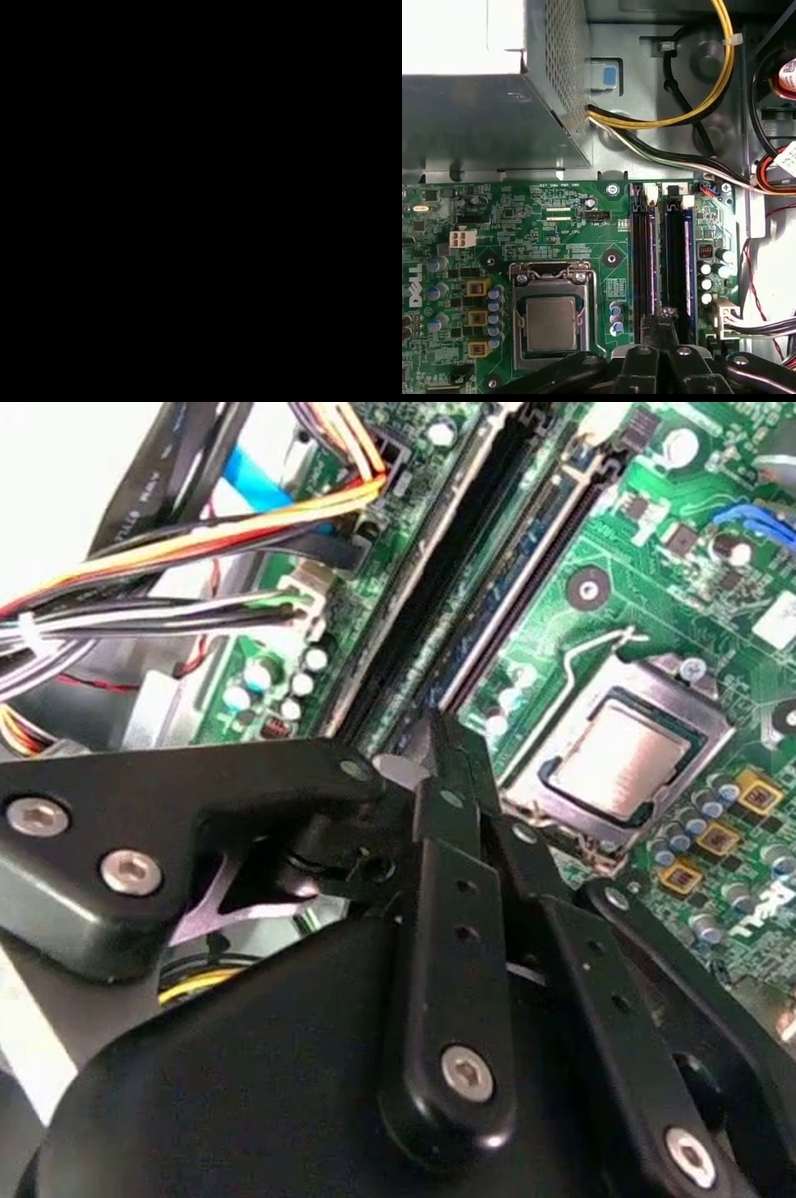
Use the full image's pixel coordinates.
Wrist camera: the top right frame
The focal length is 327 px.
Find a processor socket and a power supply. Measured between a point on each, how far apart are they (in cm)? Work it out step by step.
Processor socket: at (549, 321), depth ≈ 19.7 cm
Power supply: at (466, 81), depth ≈ 6.8 cm
Offset in the image plane ≈ 10.0 cm
Depth offset = 19.7 - 6.8 = 12.9 cm
Total distance = √(offset in the image plane² + depth offset²) = √(10.0² + 12.9²) = 16.3 cm
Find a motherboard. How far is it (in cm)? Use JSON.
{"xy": [540, 222], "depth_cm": 20.5}
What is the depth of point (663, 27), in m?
0.22
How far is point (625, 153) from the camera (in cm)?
21.8
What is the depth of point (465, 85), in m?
0.07
